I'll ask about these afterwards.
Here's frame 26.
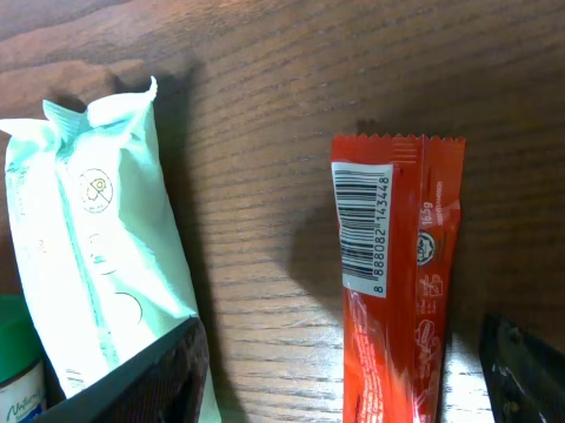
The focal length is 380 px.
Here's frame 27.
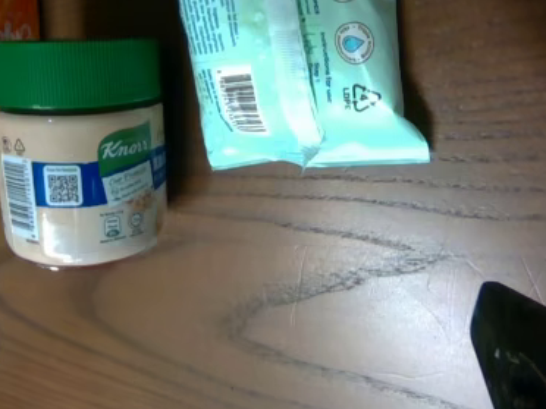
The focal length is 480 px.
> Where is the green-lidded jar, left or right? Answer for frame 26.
left
